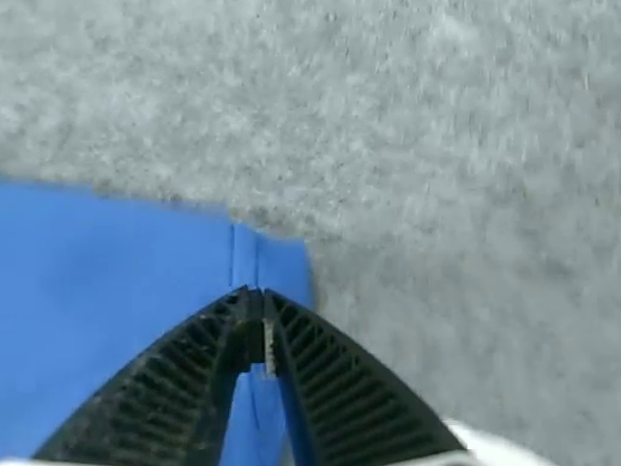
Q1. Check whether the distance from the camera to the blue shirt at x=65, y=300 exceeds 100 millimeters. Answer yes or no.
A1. Yes.

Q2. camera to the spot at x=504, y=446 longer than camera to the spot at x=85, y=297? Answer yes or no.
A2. Yes.

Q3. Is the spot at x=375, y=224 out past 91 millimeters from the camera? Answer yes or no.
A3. Yes.

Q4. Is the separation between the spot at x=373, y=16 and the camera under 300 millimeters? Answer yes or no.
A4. Yes.

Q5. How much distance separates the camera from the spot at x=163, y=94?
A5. 163 millimeters.

